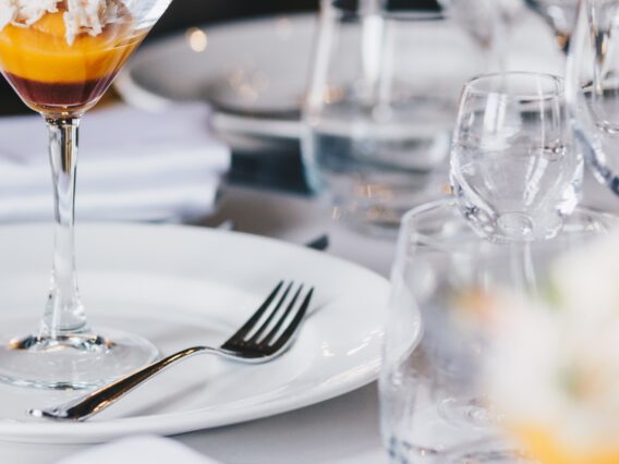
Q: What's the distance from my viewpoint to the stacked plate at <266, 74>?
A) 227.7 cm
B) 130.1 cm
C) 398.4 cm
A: B
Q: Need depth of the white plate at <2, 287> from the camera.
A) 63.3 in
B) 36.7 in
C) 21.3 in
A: B
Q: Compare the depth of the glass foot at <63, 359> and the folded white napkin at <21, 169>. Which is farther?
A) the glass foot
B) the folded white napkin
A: B
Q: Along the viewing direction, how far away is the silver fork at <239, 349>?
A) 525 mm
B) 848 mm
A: B
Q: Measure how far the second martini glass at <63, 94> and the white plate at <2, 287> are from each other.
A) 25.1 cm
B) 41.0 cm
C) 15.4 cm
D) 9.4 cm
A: D
